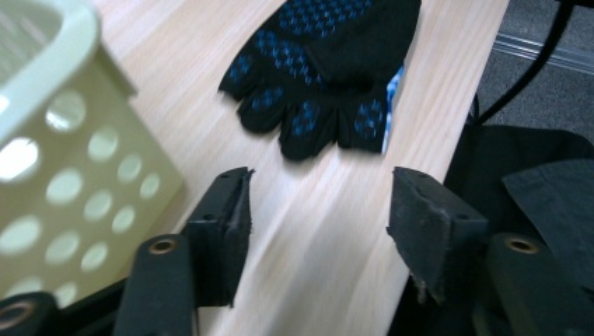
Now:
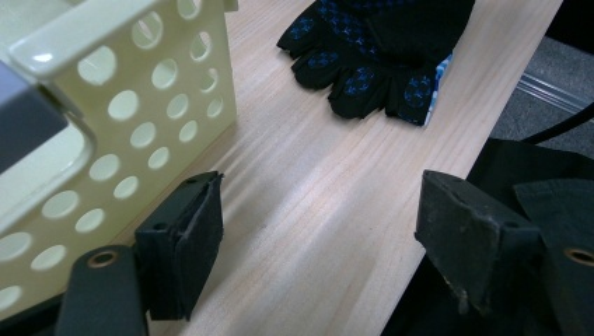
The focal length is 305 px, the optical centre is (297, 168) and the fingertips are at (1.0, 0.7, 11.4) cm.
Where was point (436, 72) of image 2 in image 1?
[387, 92]
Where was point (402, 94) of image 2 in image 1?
[353, 125]
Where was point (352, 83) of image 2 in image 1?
[298, 121]
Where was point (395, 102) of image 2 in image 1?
[347, 136]
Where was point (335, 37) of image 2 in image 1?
[277, 71]
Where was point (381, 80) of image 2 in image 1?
[328, 113]
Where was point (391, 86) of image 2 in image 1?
[340, 118]
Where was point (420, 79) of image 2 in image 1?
[370, 103]
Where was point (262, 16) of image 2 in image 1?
[202, 58]
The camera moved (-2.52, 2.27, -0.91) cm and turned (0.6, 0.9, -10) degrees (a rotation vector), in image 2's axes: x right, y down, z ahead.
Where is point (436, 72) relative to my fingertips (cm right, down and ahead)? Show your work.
Same point in image 1: (387, 92)
Lens distortion: small
Corrected for the turn = (387, 92) rotated by (-0.6, -0.9, 10) degrees = (393, 112)
Shift in x = 393 − 436 = -43 px
Pixels from centre = 393 − 297 = 96 px
Depth = (focal length × move right − pixels from centre × move ahead) / shift = (305 × (-2.52) − 96 × (-0.91)) / (-43) = (-768.6 − (-87.36)) / (-43) = -681.24 / (-43) = 15.8 cm
Right of the camera = (x − centre x) × depth / focal length = (436 − 297) × 15.8 / 305 = 7.2 cm
Down from the camera = (y − centre y) × depth / focal length = (72 − 168) × 15.8 / 305 = -5.0 cm
Offset = (right, down, depth) − fingertips = (7.2, -5.0, 15.8) − (1.0, 0.7, 11.4) = (6.2, -5.7, 4.4) cm
Between the fingers? no
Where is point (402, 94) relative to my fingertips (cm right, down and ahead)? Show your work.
Same point in image 1: (353, 125)
Lens distortion: small
Corrected for the turn = (353, 125) rotated by (-0.6, -0.9, 10) degrees = (354, 138)
Shift in x = 354 − 402 = -48 px
Pixels from centre = 354 − 297 = 57 px
Depth = (focal length × move right − pixels from centre × move ahead) / shift = (305 × (-2.52) − 57 × (-0.91)) / (-48) = (-768.6 − (-51.87)) / (-48) = -716.73 / (-48) = 14.9 cm
Right of the camera = (x − centre x) × depth / focal length = (402 − 297) × 14.9 / 305 = 5.1 cm
Down from the camera = (y − centre y) × depth / focal length = (94 − 168) × 14.9 / 305 = -3.6 cm
Offset = (right, down, depth) − fingertips = (5.1, -3.6, 14.9) − (1.0, 0.7, 11.4) = (4.1, -4.3, 3.5) cm
Between the fingers? no
